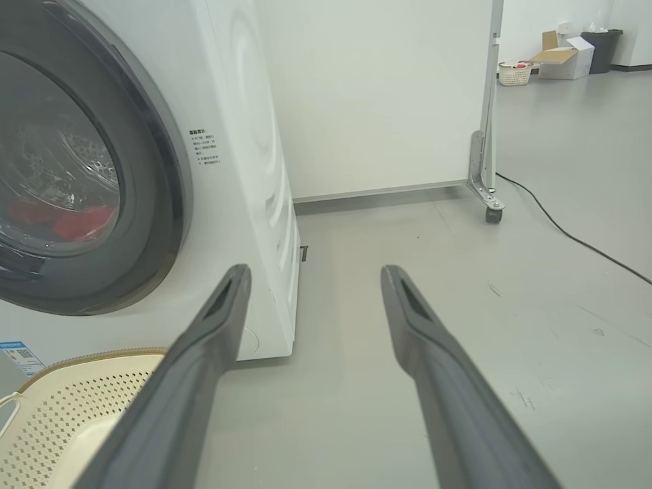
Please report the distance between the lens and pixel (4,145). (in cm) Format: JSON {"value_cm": 41.7}
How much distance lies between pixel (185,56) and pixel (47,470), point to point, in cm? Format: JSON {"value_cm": 56.8}
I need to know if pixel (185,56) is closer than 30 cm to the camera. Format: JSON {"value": false}
